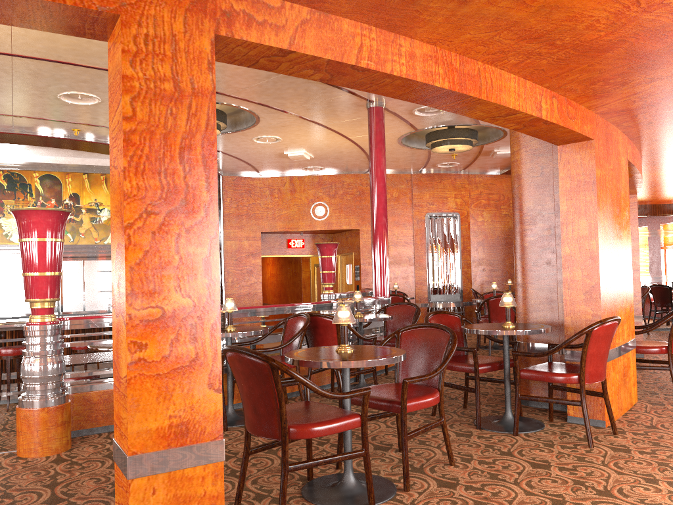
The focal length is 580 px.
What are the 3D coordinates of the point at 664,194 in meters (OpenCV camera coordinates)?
(5.11, -1.02, 9.07)

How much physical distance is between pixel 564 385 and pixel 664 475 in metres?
1.51

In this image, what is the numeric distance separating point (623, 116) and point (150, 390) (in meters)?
3.90

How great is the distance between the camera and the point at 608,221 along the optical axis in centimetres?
436

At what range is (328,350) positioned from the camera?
3.19m

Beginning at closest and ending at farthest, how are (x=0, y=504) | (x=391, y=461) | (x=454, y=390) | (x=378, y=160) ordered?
(x=0, y=504) → (x=391, y=461) → (x=454, y=390) → (x=378, y=160)

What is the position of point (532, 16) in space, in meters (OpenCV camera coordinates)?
(0.87, -1.08, 2.59)

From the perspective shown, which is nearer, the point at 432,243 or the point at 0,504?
the point at 0,504

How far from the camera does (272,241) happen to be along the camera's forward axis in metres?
12.3

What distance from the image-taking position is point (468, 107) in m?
3.28

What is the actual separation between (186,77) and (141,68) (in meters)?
0.16

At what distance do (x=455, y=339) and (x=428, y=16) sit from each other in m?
1.76

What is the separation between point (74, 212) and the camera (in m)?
10.6

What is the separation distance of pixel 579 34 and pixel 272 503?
2.73 m

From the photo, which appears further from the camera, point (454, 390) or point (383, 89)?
point (454, 390)

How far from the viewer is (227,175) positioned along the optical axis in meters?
11.5

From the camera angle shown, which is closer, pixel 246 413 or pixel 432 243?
pixel 246 413

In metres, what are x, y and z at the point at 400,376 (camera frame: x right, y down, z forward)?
(0.40, 0.72, 3.63)

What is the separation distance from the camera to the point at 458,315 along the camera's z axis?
488 centimetres

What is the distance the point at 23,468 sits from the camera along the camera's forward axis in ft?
11.7

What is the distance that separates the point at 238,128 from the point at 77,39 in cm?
329

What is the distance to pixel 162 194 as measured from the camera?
6.82 feet

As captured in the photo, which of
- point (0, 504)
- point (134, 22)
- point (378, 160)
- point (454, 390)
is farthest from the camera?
point (378, 160)
